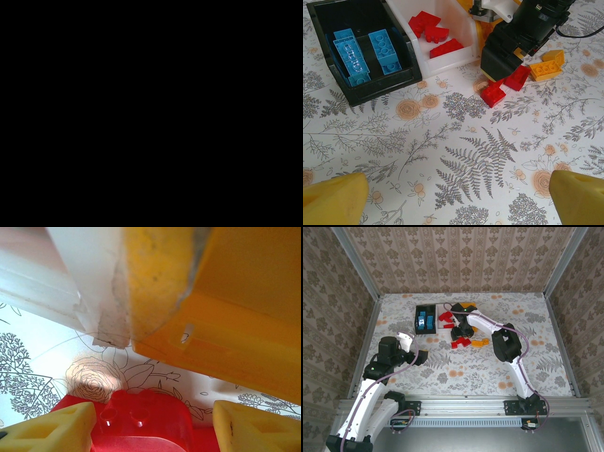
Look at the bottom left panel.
**Distance between point (33, 434) and the red brick seen at (141, 420) please
a) 2.1cm
b) 4.3cm**
b) 4.3cm

**the red brick seen at (141, 420) further than 20cm from cam
a) Yes
b) No**
b) No

**Say the depth of point (219, 241).
a) 2.5cm
b) 7.5cm
c) 5.2cm
d) 3.6cm**
b) 7.5cm

**point (255, 293) or point (141, 374) nearer to camera
a) point (141, 374)
b) point (255, 293)**
b) point (255, 293)

